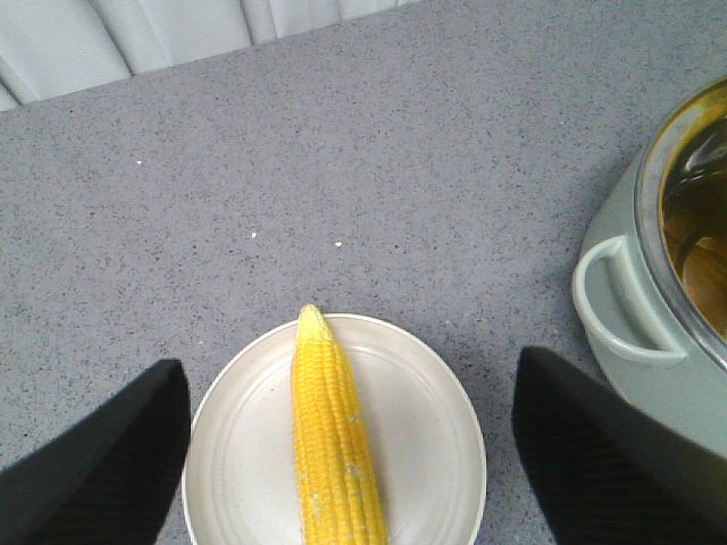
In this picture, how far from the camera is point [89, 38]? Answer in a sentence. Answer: Point [89, 38] sits 53.4cm from the camera.
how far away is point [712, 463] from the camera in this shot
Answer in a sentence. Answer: The distance from the camera to point [712, 463] is 7.5cm.
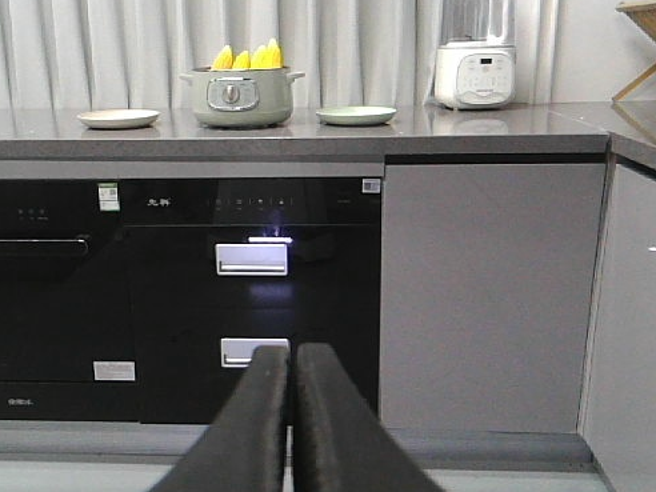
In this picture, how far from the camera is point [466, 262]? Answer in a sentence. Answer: Point [466, 262] sits 148.3cm from the camera.
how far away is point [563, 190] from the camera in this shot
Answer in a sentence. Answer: The distance from the camera to point [563, 190] is 142.9cm.
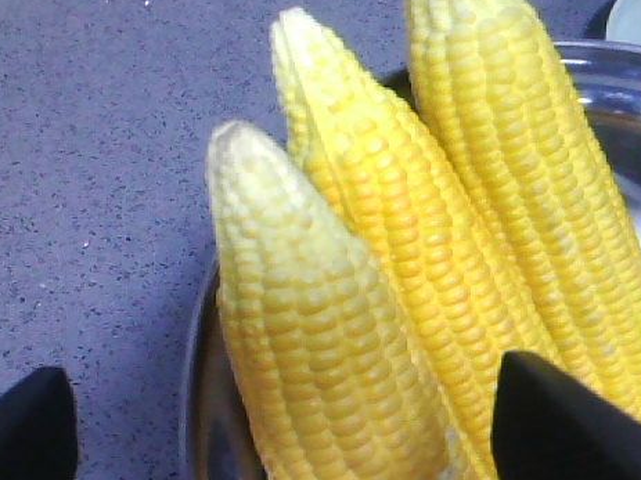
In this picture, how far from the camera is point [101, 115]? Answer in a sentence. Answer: Point [101, 115] sits 37.0cm from the camera.
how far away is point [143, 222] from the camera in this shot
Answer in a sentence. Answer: The distance from the camera to point [143, 222] is 33.8cm.
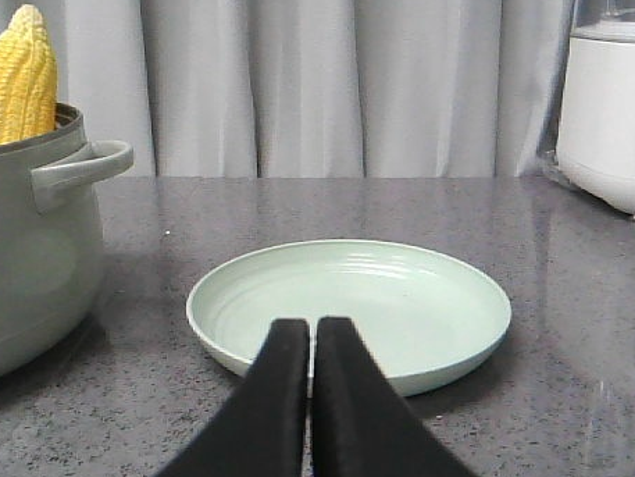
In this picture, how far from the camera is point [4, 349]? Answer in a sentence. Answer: Point [4, 349] sits 36.5cm from the camera.
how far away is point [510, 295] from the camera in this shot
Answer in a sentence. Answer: The distance from the camera to point [510, 295] is 49.7cm.
